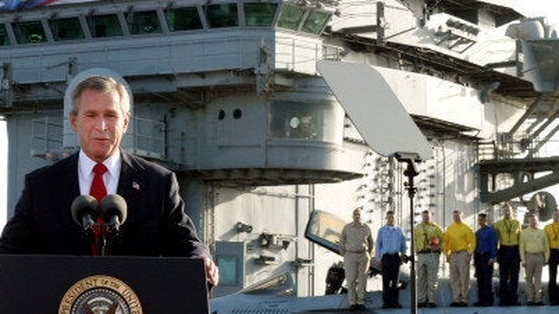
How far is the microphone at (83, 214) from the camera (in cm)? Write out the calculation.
Opposite edges: (85, 194), (85, 230)
True span parallel to the image plane ~ 11.7 cm
Span in the image = 230 - 194 = 36 px
Focal length ~ 1560 px
Distance from the camera = focal length * true span / span in the image = 1560 * 11.7 / 36 = 507.0 cm
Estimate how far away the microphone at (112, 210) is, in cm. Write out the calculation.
Opposite edges: (113, 193), (113, 230)
True span parallel to the image plane ~ 12.0 cm
Span in the image = 230 - 193 = 37 px
Distance from the camera = focal length * true span / span in the image = 1560 * 12.0 / 37 = 505.9 cm
